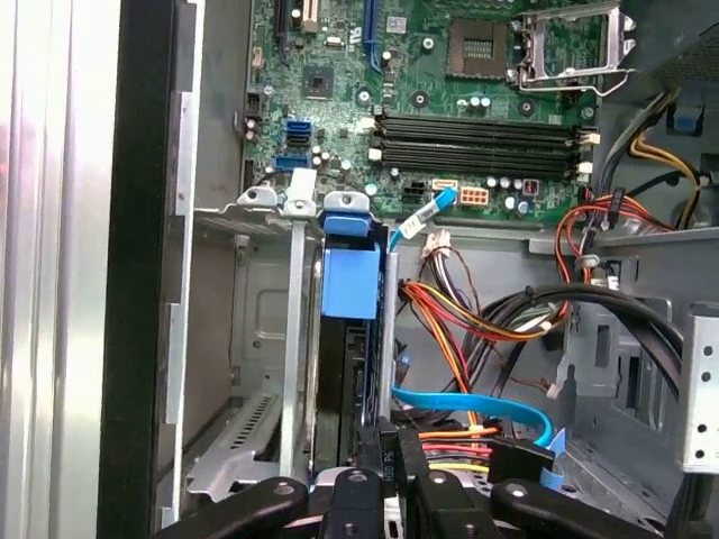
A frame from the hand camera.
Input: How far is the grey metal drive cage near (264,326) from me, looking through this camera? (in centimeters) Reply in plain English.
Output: The image puts the grey metal drive cage near (264,326) at a depth of 32.8 cm.
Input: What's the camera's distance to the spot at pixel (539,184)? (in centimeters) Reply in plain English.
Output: The camera is separated from the spot at pixel (539,184) by 31.3 cm.
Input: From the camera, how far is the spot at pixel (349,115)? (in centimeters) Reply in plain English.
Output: The distance between the lens and the spot at pixel (349,115) is 31.0 cm.
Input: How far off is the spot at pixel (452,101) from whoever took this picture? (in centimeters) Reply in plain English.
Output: Measured from the camera, the spot at pixel (452,101) is 31.1 cm away.
